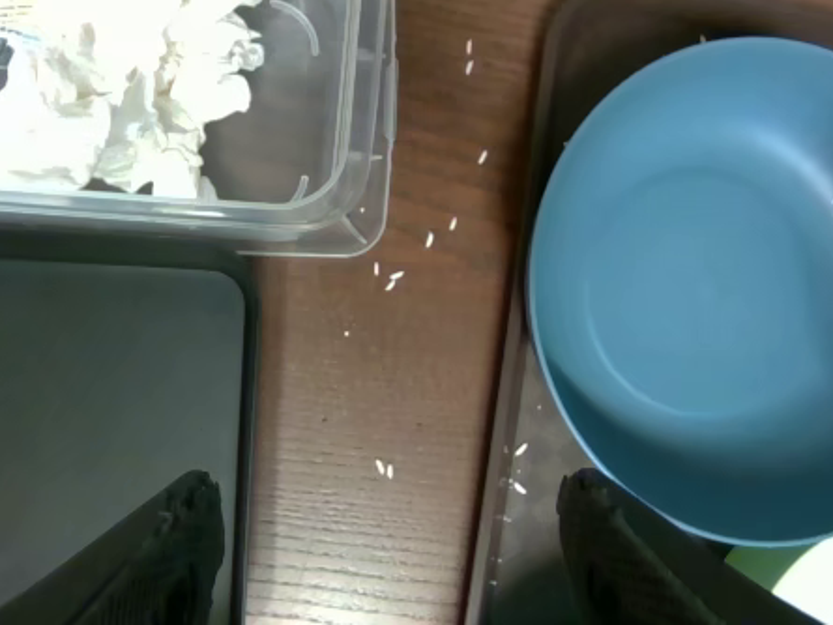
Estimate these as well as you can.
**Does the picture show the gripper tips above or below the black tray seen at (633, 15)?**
Below

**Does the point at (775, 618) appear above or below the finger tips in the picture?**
Below

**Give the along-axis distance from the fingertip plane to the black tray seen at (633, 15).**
24.5 centimetres

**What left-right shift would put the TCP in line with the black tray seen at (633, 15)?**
Right by 11.8 centimetres

